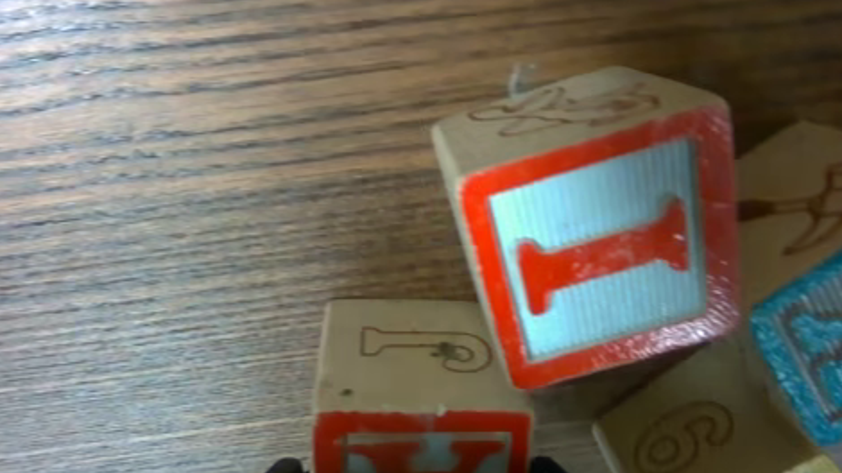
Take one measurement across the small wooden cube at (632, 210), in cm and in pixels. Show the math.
Physical size ≈ 3.0 cm
Opposite edges: (469, 258), (734, 181)
Apparent size = sqrt((734 - 469)^2 + (258 - 181)^2) = 276 px
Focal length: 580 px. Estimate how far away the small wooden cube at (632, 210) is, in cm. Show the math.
Depth = focal length * physical size / apparent size = 580 * 3.0 / 276 = 6.3 cm
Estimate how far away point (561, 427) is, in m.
0.117
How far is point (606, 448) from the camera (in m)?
0.110
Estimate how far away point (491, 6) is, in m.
0.082
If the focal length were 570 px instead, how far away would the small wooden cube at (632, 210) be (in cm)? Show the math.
Depth = focal length * physical size / apparent size = 570 * 3.0 / 276 = 6.2 cm
